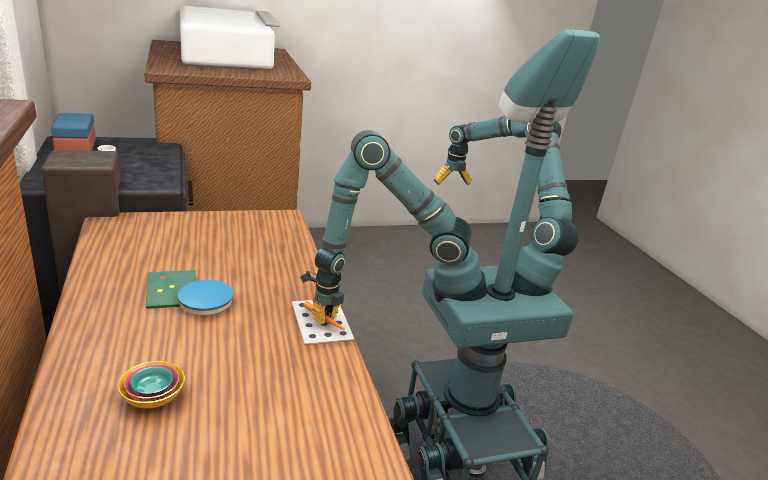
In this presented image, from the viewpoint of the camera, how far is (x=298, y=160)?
3.057 m

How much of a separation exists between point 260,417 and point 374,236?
2790 mm

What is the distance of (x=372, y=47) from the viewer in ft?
12.096

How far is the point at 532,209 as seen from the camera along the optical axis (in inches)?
184.09

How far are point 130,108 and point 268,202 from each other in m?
1.101

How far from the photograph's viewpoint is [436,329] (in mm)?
3219

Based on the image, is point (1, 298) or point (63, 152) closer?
point (1, 298)

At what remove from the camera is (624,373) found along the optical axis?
306.7cm

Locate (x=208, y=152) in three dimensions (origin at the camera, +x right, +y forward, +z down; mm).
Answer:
(-870, 2883, -434)

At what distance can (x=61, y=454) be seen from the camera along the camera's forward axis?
124.6 cm

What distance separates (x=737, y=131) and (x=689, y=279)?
1045 millimetres

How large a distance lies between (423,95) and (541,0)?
3.276 feet

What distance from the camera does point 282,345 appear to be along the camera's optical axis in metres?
1.664

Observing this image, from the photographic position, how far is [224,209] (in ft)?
9.998

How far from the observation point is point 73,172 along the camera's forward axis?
83.36 inches

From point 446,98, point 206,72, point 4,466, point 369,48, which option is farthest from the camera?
point 446,98

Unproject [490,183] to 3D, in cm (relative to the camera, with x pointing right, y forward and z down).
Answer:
(81.3, 443.8, -43.1)

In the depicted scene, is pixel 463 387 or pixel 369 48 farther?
pixel 369 48

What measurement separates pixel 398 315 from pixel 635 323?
1.463 meters

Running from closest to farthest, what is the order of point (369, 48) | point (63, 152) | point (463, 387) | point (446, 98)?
point (463, 387) < point (63, 152) < point (369, 48) < point (446, 98)

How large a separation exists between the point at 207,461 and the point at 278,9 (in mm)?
2835

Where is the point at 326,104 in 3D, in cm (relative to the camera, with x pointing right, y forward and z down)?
(-37.3, 377.0, -87.9)

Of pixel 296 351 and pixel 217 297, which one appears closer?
pixel 296 351
